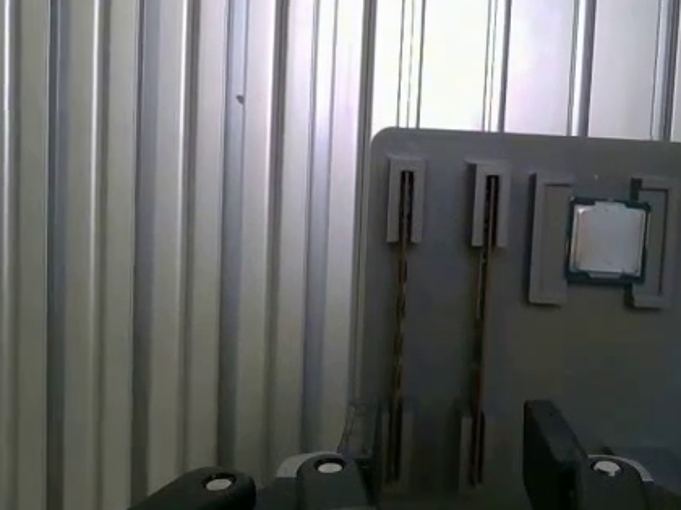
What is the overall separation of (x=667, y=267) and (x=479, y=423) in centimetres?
10.8

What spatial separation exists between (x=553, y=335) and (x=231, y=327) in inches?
5.87

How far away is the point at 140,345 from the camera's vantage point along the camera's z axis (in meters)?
0.31

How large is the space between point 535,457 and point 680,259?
188 mm

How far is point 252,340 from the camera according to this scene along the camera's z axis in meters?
0.31

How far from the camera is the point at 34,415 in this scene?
318 mm

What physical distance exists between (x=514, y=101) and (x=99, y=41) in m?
0.19

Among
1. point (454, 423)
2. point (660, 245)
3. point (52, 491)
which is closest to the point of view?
point (660, 245)

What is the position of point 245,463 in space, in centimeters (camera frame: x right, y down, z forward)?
(-4.4, 9.8, 31.3)

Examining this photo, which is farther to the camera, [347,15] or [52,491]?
[52,491]

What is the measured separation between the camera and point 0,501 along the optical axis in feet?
1.07

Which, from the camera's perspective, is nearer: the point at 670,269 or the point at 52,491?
the point at 670,269

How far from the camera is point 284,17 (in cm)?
28.7

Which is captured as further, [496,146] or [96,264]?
[96,264]

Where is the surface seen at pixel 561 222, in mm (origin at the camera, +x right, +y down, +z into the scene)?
(96, -14, 271)

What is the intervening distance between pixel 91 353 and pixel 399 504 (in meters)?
0.16

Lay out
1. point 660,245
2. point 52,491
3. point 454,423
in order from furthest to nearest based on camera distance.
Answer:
point 52,491 → point 454,423 → point 660,245

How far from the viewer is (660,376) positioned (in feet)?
0.94

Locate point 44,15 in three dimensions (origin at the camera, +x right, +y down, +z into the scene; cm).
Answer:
(-13.2, -10.8, 29.5)

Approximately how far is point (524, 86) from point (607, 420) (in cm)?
16.0

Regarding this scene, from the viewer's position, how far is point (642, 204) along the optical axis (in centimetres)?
26.7

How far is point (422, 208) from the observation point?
0.889ft

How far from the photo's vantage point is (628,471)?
0.343 ft
